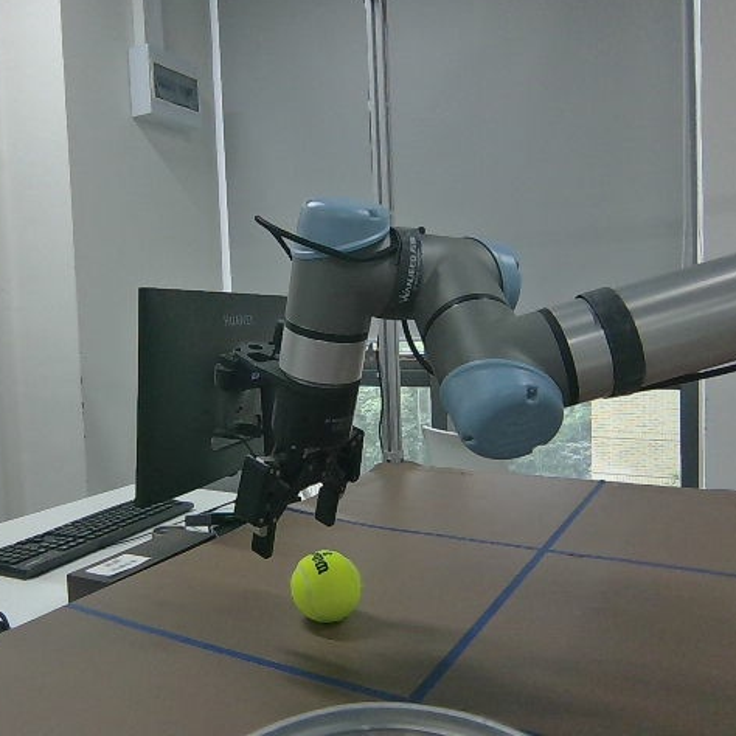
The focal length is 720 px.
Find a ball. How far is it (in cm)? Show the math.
Position in the image: (325, 584)
Edge pixels: (326, 550), (326, 621)
Size in pixels = 621 - 550 = 71 px
Real size ≈ 6.5 cm
Distance from the camera = focal length · real size / size in pixels = 720 · 6.5 / 71 = 65.9 cm
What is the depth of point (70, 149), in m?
2.285
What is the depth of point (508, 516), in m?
1.027
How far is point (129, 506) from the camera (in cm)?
149.2
